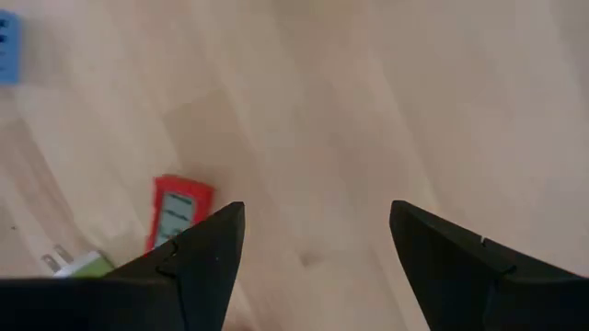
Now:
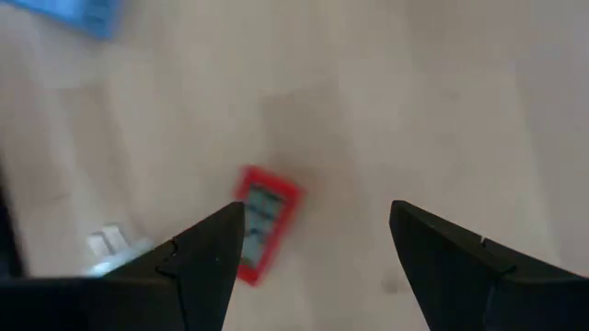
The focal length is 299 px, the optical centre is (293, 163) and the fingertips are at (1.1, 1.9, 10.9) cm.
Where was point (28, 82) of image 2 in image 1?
out of view
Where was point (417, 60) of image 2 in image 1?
[292, 62]
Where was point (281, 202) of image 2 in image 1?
[193, 204]
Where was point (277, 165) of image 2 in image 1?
[186, 171]
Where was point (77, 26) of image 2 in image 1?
out of view
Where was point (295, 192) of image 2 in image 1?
[206, 192]
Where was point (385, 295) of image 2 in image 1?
[302, 268]
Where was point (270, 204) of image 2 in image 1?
[184, 207]
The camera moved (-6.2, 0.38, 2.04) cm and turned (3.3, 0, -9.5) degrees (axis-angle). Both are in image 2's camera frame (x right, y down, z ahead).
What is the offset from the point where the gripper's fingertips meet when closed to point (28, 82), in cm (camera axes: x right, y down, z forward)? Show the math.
In image 1: out of view, so can't triangulate
Depth by eye: about 19.6 cm
Right of the camera: about -17.5 cm
Down from the camera: about -5.4 cm
From the fingertips = (right, down, depth) - fingertips = (-17.5, -5.4, 19.6) - (1.1, 1.9, 10.9) = (-18.6, -7.3, 8.7) cm
Would the fingertips close on that exact spot? no
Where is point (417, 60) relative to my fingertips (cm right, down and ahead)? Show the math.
In image 1: (292, 62)
Lens distortion: small
Without the rotation = (292, 62) rotated by (-3.3, 0, 9.5) degrees = (307, 82)
Disparity in x = 307 - 417 = -110 px
Pixels from centre = 307 - 293 = 14 px
Depth = (focal length * move right - pixels from centre * move ahead) / disparity = (299 * (-6.2) - 14 * 2.04) / (-110) = (-1853.8 - 28.56) / (-110) = -1882.36 / (-110) = 17.1 cm
Right of the camera = (x - centre x) * depth / focal length = (417 - 293) * 17.1 / 299 = 7.1 cm
Down from the camera = (y - centre y) * depth / focal length = (60 - 163) * 17.1 / 299 = -5.9 cm
From the fingertips = (right, down, depth) - fingertips = (7.1, -5.9, 17.1) - (1.1, 1.9, 10.9) = (6.0, -7.8, 6.2) cm
Would the fingertips close on that exact spot? no
